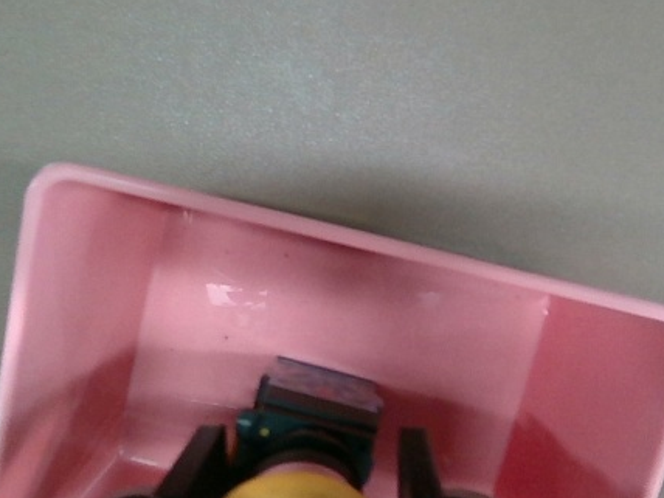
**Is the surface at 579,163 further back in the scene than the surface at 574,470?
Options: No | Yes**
Yes

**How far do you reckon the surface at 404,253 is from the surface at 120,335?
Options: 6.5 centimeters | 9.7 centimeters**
9.7 centimeters

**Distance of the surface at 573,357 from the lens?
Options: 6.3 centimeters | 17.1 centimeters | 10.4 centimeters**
17.1 centimeters

